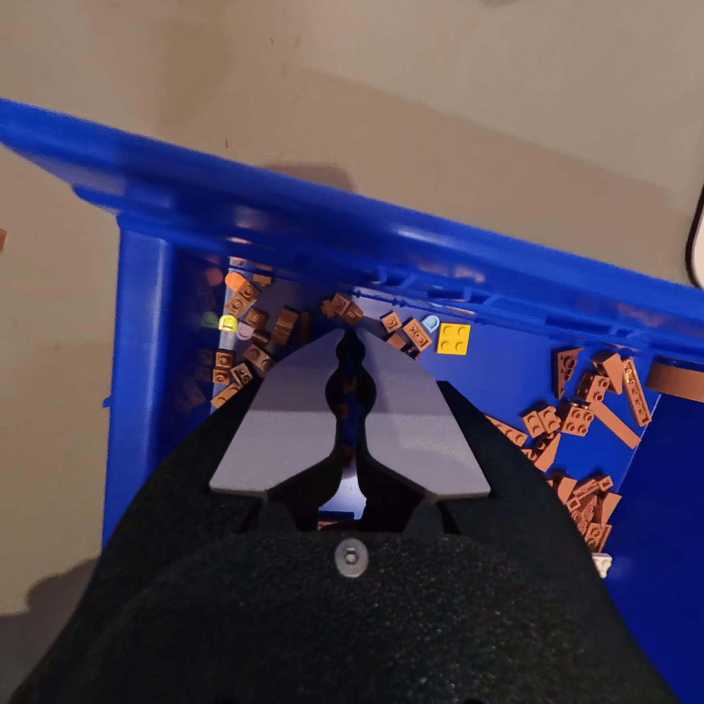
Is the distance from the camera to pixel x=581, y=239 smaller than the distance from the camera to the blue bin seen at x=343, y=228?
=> no
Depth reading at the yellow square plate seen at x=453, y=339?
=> 155 mm
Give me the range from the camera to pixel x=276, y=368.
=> 101 mm
